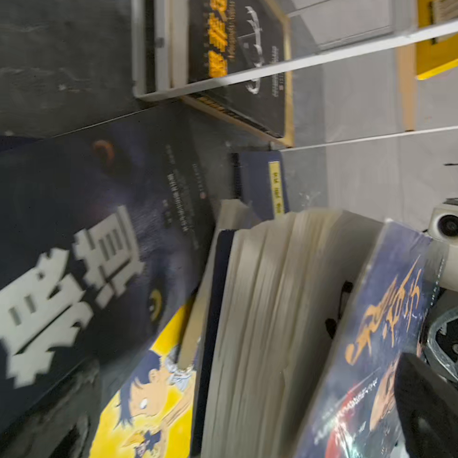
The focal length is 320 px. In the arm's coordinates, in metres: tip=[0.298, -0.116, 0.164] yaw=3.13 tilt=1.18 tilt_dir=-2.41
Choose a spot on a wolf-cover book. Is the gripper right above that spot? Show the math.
Wolf-cover book: pixel (44, 270)
Where the gripper would land: (33, 340)
Gap right in the picture ≈ 0.002 m
Gap up in the picture ≈ 0.030 m
Picture right, in the arm's axes = (cos(yaw), sin(yaw)) = (cos(3.13), sin(3.13)) = (-1.000, 0.012)
Picture up, in the arm's axes = (-sin(yaw), cos(yaw)) = (-0.012, -1.000)
Move = gap right · picture right + gap up · picture up = 0.002 · (-1.000, 0.012) + 0.030 · (-0.012, -1.000) = (-0.002, -0.030) m
Target = tip + move = (0.298, -0.116) + (-0.002, -0.030) = (0.296, -0.146) m
Distance to move = √((-0.002)² + (-0.030)²) = 0.030 m
Lined up (within 0.02 m)? 0.030 ≥ 0.02, so no
